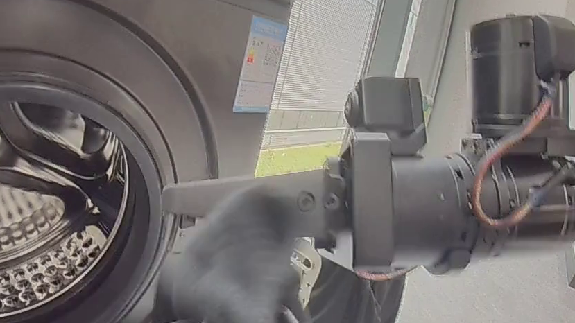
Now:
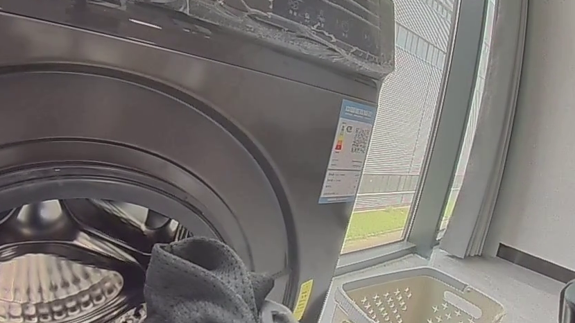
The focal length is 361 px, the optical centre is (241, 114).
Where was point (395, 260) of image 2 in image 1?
hidden
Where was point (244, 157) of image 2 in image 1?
[161, 66]
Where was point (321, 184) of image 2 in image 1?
[234, 93]
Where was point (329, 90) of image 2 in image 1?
[239, 7]
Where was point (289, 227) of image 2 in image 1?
[207, 136]
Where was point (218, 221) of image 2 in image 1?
[140, 125]
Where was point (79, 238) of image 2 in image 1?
[18, 164]
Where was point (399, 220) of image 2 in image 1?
[332, 147]
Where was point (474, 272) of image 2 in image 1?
hidden
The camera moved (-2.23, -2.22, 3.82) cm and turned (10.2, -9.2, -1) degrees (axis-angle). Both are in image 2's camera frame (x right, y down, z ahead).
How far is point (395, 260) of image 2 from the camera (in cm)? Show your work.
Match in image 1: hidden, so can't triangulate
Estimated depth: about 174.1 cm
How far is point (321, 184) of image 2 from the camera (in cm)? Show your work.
Match in image 1: (234, 93)
Lens distortion: small
With the camera's turn undone = (234, 93) rotated by (-10.2, 9.2, 1) degrees = (292, 158)
Disparity in x = 292 - 321 = -29 px
Pixels from centre = 292 - 241 = 51 px
Depth = (focal length * move right - pixels from centre * move ahead) / disparity = (361 * (-2.23) - 51 * 3.82) / (-29) = (-805.03 - 194.82) / (-29) = -999.85 / (-29) = 34.5 cm
